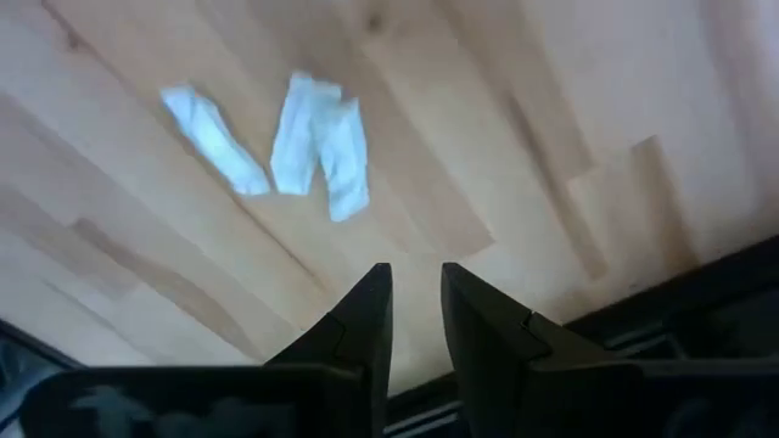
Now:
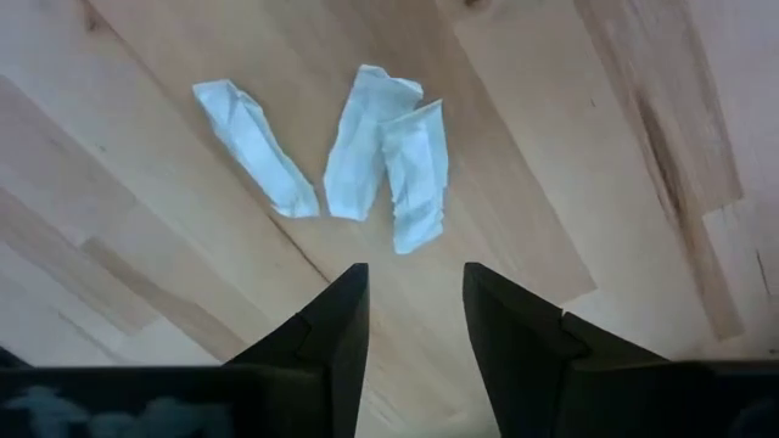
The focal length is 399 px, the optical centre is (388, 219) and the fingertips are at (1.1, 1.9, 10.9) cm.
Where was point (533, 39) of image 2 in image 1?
[423, 54]
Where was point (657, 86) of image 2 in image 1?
[520, 87]
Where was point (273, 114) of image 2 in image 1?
[226, 113]
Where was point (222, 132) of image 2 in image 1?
[185, 128]
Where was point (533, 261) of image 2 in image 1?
[441, 223]
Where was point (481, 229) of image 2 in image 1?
[399, 198]
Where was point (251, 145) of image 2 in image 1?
[210, 138]
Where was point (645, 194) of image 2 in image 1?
[522, 168]
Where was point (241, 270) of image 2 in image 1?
[211, 241]
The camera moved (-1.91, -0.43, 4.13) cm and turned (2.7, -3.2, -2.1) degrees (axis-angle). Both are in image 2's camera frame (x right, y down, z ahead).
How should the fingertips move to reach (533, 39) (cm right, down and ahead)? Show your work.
Match in image 1: (423, 54)
Lens distortion: small
Corrected for the turn = (423, 54) rotated by (-2.7, 3.2, 2.1) degrees = (450, 76)
Parallax in x = 450 - 533 = -83 px
Pixels from centre = 450 - 388 = 62 px
Depth = (focal length * move right - pixels from centre * move ahead) / parallax = (399 * (-1.91) - 62 * 4.13) / (-83) = (-762.09 - 256.06) / (-83) = -1018.15 / (-83) = 12.3 cm
Right of the camera = (x - centre x) * depth / focal length = (533 - 388) * 12.3 / 399 = 4.5 cm
Down from the camera = (y - centre y) * depth / focal length = (39 - 219) * 12.3 / 399 = -5.5 cm
From the fingertips = (right, down, depth) - fingertips = (4.5, -5.5, 12.3) - (1.1, 1.9, 10.9) = (3.4, -7.4, 1.4) cm
Between the fingers? no
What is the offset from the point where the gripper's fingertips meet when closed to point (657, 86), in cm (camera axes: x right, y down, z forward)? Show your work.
Match in image 1: (520, 87)
Lens distortion: small
Corrected for the turn = (520, 87) rotated by (-2.7, 3.2, 2.1) degrees = (548, 110)
Parallax in x = 548 - 657 = -109 px
Pixels from centre = 548 - 388 = 160 px
Depth = (focal length * move right - pixels from centre * move ahead) / parallax = (399 * (-1.91) - 160 * 4.13) / (-109) = (-762.09 - 660.8) / (-109) = -1422.89 / (-109) = 13.1 cm
Right of the camera ≈ 9.0 cm
Down from the camera ≈ -4.4 cm
From the fingertips = (right, down, depth) - fingertips = (9.0, -4.4, 13.1) - (1.1, 1.9, 10.9) = (7.9, -6.3, 2.2) cm
Between the fingers? no
